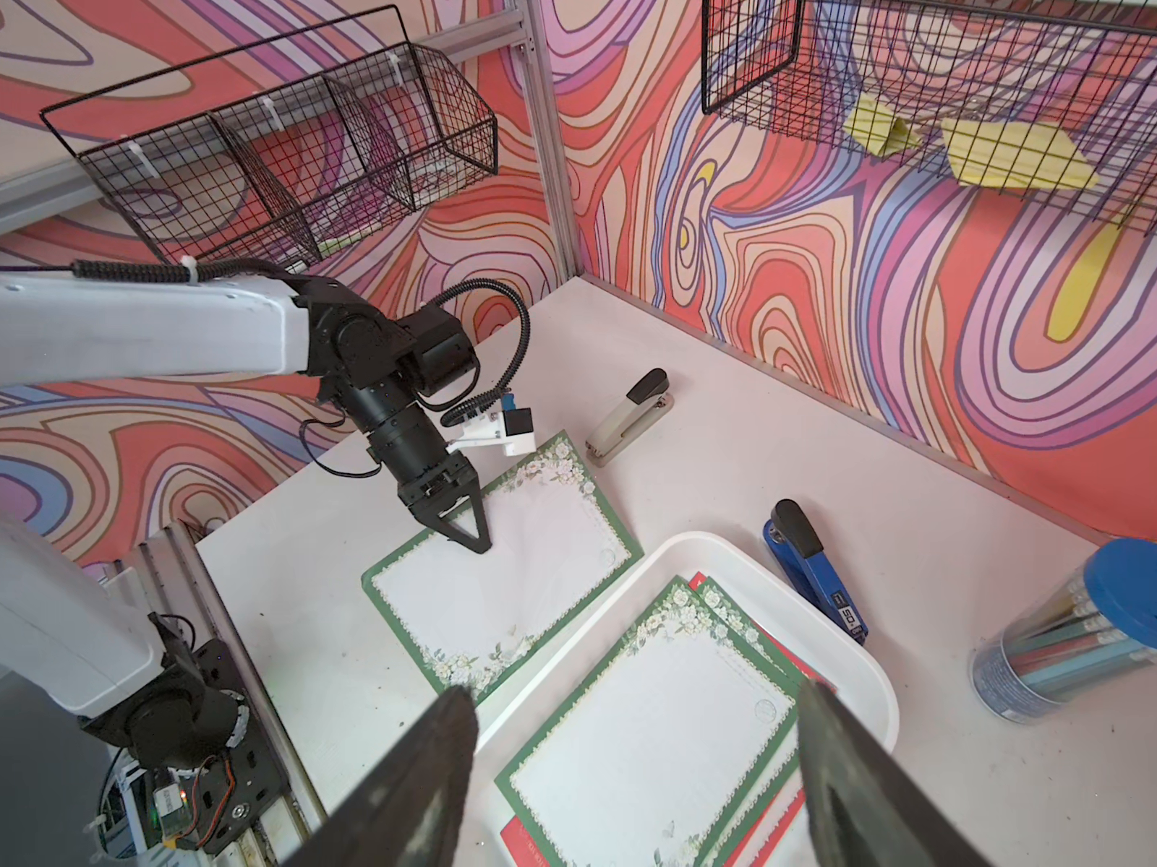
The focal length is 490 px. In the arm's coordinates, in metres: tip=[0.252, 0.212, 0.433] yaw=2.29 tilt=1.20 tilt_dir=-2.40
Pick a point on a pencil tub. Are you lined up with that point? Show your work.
Pencil tub: pixel (1097, 631)
Spot straight below the gripper: (664, 860)
Error right in the picture ≈ 0.298 m
Error up in the picture ≈ 0.105 m
Picture right, in the arm's axes = (cos(yaw), sin(yaw)) = (cos(2.29), sin(2.29)) = (-0.659, 0.752)
Picture up, in the arm's axes = (-sin(yaw), cos(yaw)) = (-0.752, -0.659)
Move = error right × picture right + error up × picture up = 0.298 × (-0.659, 0.752) + 0.105 × (-0.752, -0.659) = (-0.275, 0.155) m
Goal = tip + move = (0.252, 0.212) + (-0.275, 0.155) = (-0.023, 0.367) m
Length of the move = √((-0.275)² + 0.155²) = 0.316 m
Lined up (within 0.02 m)? 0.316 ≥ 0.02, so no
